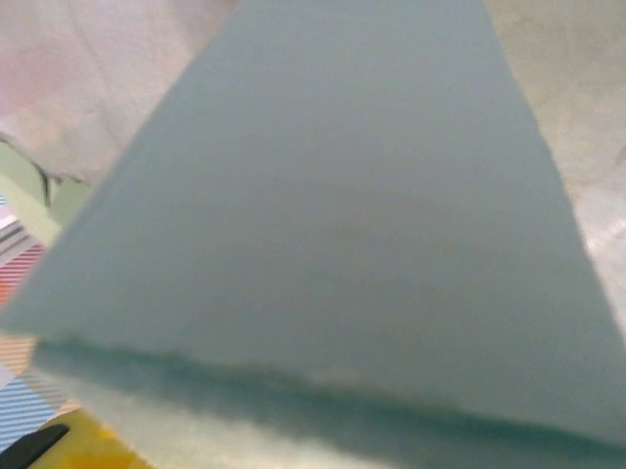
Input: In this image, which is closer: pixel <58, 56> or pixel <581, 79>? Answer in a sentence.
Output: From the camera's viewpoint, the closer of pixel <58, 56> and pixel <581, 79> is pixel <581, 79>.
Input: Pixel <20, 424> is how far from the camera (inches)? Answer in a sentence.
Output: The camera is separated from pixel <20, 424> by 23.6 inches.
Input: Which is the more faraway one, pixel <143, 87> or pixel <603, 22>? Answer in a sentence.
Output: Looking at pixel <143, 87> and pixel <603, 22>, the one further back is pixel <143, 87>.
